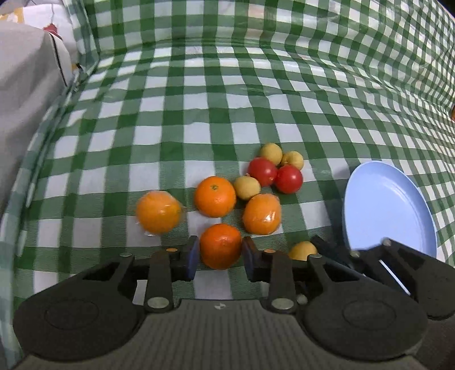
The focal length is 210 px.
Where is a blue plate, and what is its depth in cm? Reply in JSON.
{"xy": [384, 204], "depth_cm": 23.2}
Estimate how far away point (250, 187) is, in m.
0.210
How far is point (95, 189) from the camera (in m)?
0.203
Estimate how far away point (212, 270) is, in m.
0.183
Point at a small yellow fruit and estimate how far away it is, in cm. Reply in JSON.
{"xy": [270, 150], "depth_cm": 24.1}
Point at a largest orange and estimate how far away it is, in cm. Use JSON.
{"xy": [215, 198], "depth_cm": 19.0}
